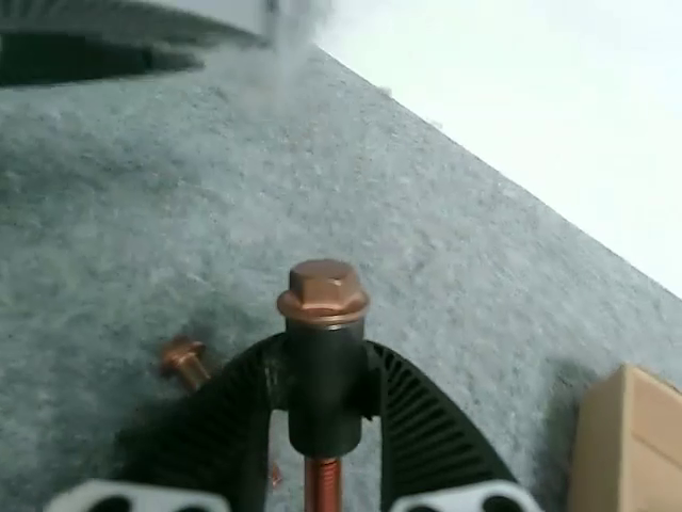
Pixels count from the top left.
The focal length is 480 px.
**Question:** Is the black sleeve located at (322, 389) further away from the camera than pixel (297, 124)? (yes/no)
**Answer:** no

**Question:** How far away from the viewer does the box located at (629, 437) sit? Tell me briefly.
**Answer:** Around 22.0 centimeters.

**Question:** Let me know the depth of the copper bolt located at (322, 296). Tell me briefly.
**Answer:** Estimated at 10.7 centimeters.

